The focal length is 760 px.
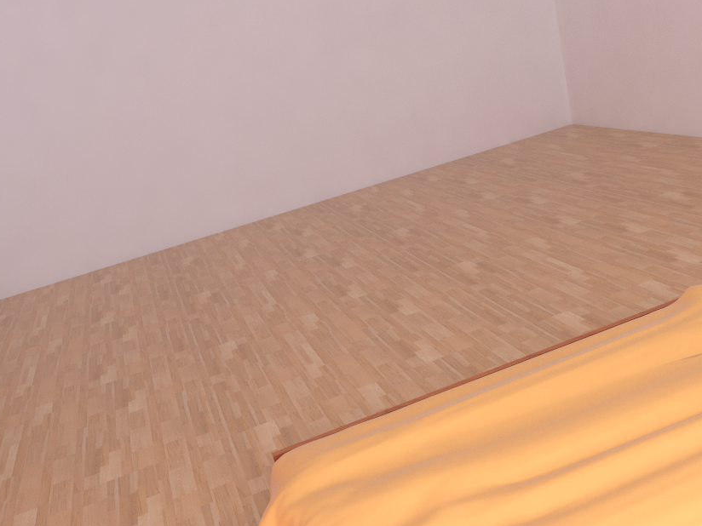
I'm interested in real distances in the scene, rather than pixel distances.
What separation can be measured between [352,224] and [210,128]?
1222 millimetres

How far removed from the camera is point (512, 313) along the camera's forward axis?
9.34 ft

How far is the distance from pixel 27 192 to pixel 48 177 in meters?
0.16

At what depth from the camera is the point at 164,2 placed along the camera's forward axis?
4745mm

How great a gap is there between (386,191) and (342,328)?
2.23 m

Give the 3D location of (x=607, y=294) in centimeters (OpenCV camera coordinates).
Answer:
(95, 12, 281)

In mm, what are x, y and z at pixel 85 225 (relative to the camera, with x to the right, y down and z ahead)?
(-1726, -247, 4902)

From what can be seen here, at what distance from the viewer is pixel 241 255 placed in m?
4.49

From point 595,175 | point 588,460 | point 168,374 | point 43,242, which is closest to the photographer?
point 588,460

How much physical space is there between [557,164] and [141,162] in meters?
2.68

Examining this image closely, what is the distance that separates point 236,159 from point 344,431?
3.64 metres

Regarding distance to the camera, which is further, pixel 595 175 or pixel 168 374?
pixel 595 175

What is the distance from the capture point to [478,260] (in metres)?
3.47

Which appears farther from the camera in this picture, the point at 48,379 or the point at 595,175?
the point at 595,175

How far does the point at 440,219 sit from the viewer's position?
425 centimetres

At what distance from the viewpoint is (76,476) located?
245 cm

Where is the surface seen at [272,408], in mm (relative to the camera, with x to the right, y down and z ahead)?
(-268, 497, 2572)

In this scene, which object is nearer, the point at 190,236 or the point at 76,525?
the point at 76,525

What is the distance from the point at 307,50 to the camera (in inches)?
200

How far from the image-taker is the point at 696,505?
3.92ft

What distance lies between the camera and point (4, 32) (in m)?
4.50

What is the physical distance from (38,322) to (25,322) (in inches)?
4.5

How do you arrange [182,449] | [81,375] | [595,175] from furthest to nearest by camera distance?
[595,175] → [81,375] → [182,449]
